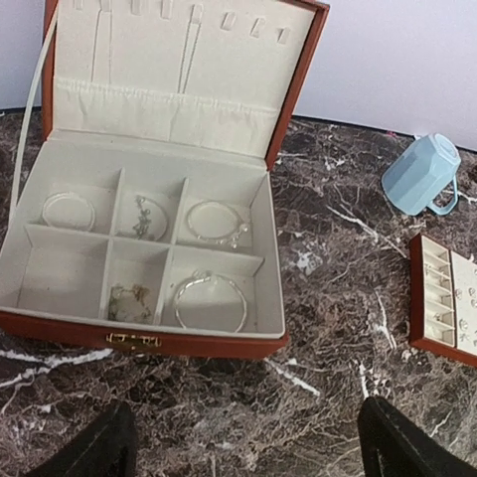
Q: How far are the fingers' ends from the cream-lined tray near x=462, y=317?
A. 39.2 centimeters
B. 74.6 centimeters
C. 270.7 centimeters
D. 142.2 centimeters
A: A
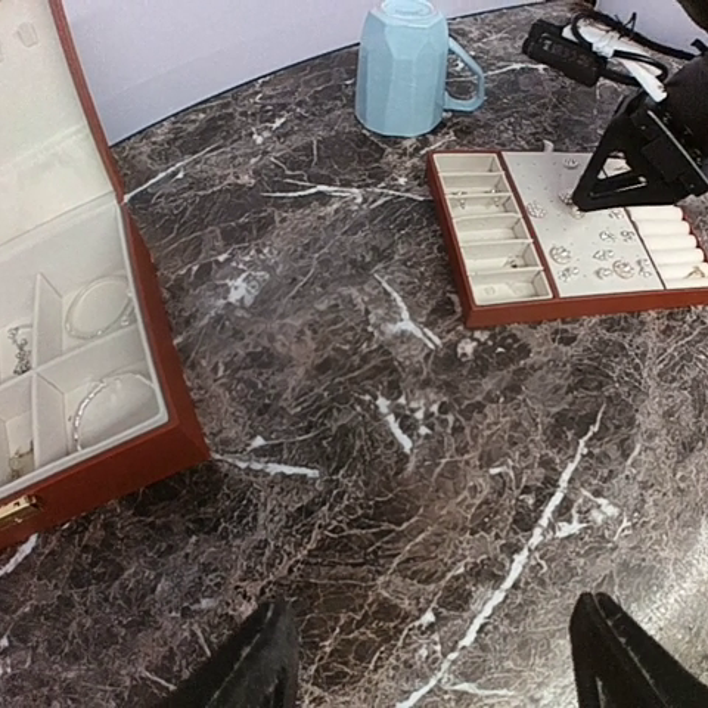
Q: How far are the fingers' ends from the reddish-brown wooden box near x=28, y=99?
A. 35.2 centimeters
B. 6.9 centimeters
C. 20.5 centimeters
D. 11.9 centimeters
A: A
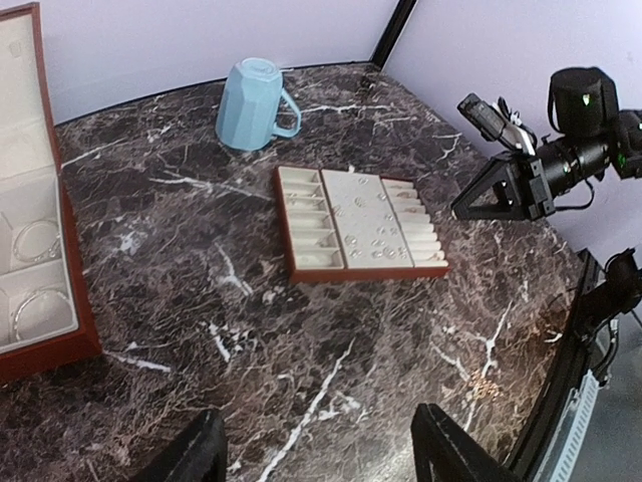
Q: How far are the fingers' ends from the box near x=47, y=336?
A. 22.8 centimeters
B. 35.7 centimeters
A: A
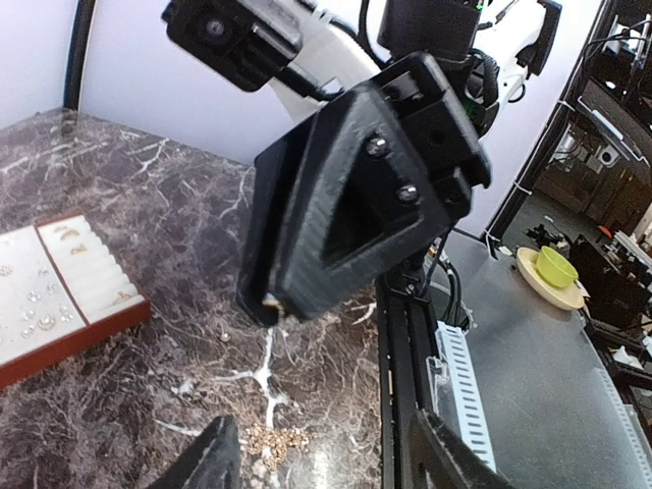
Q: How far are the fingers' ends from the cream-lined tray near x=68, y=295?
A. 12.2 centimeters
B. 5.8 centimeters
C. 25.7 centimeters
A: C
